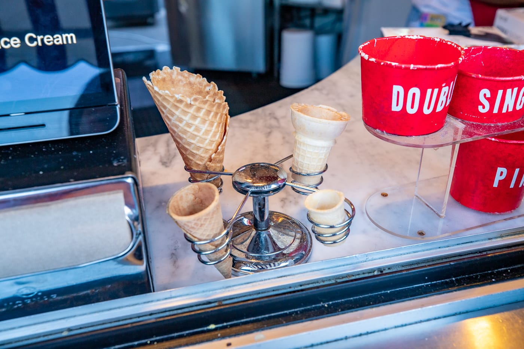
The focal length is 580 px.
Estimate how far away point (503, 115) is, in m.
0.60
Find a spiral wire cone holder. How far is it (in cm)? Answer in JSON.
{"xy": [264, 224], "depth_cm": 61.0}
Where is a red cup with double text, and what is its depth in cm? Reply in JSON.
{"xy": [407, 83], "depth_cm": 55.5}
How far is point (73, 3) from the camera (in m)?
0.54
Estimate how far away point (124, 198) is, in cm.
51.2
